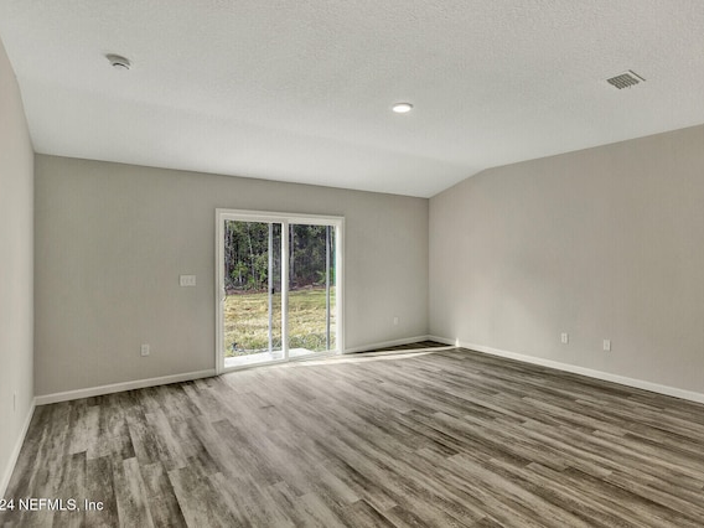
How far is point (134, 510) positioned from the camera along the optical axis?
91.5 inches

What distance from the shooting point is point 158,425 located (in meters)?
3.51

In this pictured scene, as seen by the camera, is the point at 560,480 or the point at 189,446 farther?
the point at 189,446

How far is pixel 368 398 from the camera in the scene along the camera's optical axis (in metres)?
4.11

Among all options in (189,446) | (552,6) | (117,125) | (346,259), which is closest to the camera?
(552,6)

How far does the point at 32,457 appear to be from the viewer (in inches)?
117

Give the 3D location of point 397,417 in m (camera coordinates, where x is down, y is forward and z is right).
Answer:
(1.39, 3.62, 0.42)

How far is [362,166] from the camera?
5.32 meters

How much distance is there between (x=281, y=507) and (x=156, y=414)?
203 cm

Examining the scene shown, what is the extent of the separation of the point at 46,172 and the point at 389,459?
168 inches

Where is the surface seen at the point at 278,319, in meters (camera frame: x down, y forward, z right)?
(0.76, 5.56, -1.01)

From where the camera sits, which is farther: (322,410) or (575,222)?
(575,222)

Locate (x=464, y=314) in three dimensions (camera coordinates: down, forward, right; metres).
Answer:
(0.81, 6.37, 1.81)

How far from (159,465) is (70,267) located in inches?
97.7

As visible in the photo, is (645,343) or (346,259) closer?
(645,343)

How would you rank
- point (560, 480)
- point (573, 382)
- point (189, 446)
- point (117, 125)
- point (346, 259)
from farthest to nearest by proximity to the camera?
point (346, 259)
point (573, 382)
point (117, 125)
point (189, 446)
point (560, 480)

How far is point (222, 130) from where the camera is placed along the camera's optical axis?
13.1 ft

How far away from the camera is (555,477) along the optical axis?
2.55 metres

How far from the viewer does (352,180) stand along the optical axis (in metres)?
5.78

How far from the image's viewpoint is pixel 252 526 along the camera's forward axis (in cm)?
215

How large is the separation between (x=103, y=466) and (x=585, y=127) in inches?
203

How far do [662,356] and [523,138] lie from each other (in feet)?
9.14

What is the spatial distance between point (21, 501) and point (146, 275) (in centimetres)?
255
